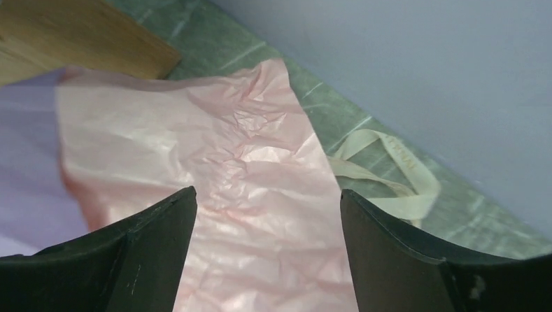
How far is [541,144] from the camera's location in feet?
0.82

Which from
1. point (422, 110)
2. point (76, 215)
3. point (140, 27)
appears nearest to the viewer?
point (76, 215)

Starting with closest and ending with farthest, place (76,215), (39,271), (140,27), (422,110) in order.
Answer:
(39,271)
(76,215)
(422,110)
(140,27)

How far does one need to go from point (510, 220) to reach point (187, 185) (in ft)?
1.19

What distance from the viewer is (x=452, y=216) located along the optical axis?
1.113ft

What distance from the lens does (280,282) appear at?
279mm

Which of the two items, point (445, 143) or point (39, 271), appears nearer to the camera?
point (39, 271)

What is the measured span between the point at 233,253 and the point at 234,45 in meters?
0.23

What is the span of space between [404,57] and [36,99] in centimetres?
32.2

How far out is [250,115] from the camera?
28.7 centimetres

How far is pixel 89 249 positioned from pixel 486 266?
83 mm

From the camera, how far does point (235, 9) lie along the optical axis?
34.0 centimetres

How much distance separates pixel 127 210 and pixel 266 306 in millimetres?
155

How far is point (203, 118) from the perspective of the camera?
268 mm

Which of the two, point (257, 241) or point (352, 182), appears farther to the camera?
point (352, 182)

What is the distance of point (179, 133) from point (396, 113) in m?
0.23

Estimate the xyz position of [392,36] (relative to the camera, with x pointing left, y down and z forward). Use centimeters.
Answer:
(-9.7, -9.9, 24.9)

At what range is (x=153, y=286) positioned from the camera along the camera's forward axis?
0.10m

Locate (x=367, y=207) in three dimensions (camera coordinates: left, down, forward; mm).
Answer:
(-34, 19, 112)

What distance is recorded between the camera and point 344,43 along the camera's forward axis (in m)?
0.29

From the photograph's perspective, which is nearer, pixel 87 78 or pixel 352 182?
pixel 87 78

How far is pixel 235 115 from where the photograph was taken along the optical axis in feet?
0.93

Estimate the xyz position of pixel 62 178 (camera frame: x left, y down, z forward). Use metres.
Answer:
(0.181, 0.019, 0.257)
